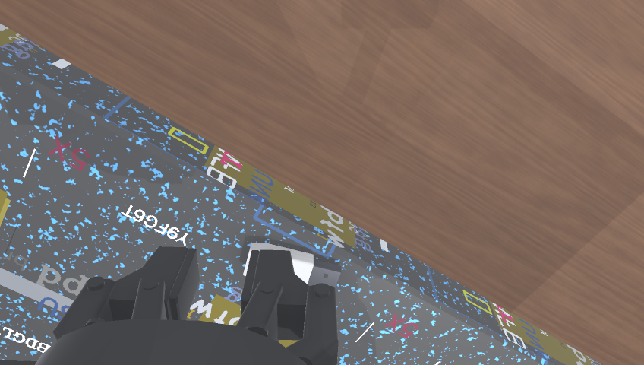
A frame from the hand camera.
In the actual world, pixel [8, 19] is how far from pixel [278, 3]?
44.8 centimetres.
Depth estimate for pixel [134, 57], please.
84.0 centimetres.
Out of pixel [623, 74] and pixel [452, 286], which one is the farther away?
Pixel [623, 74].
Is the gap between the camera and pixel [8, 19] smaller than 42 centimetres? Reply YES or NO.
NO.
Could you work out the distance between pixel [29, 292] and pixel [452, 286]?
19.1 centimetres.
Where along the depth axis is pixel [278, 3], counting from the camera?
79.5 centimetres.
